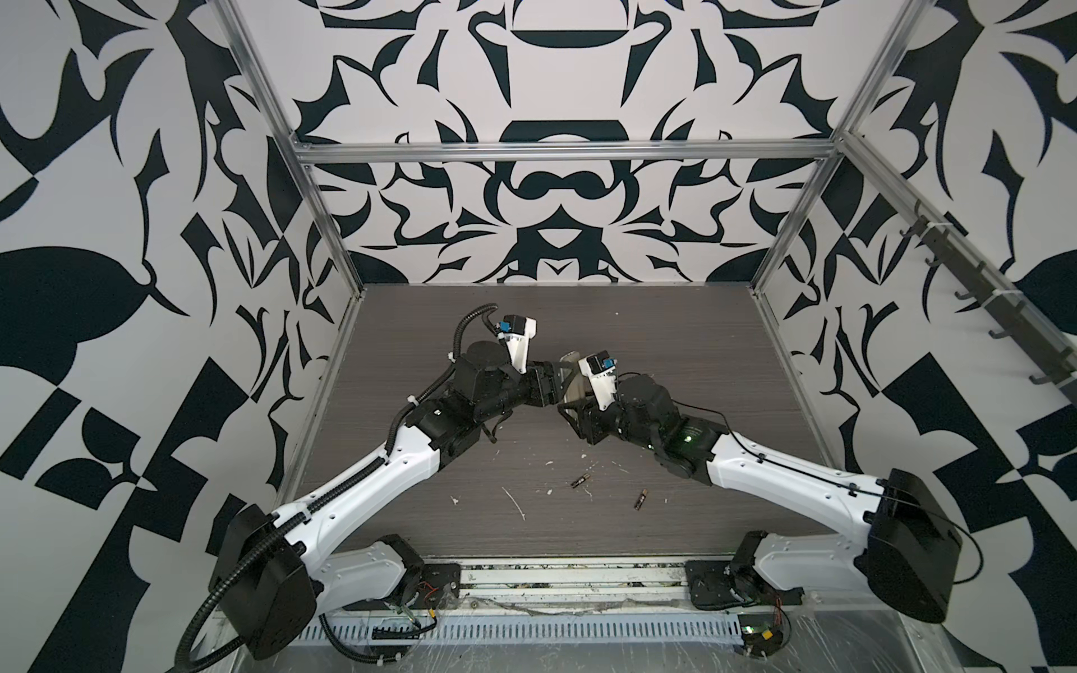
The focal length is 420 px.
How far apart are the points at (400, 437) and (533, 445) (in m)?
0.445
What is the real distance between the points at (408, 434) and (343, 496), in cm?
10.4
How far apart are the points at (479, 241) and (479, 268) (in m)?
0.095
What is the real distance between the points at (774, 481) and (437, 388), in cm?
44.6
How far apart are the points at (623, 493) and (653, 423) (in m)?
0.322
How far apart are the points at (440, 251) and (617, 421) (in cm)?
74.5
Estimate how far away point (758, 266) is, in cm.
122.9
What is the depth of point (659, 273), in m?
1.244
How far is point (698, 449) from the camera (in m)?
0.574
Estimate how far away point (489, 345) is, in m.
0.596
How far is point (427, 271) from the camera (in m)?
1.237
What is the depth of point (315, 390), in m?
1.071
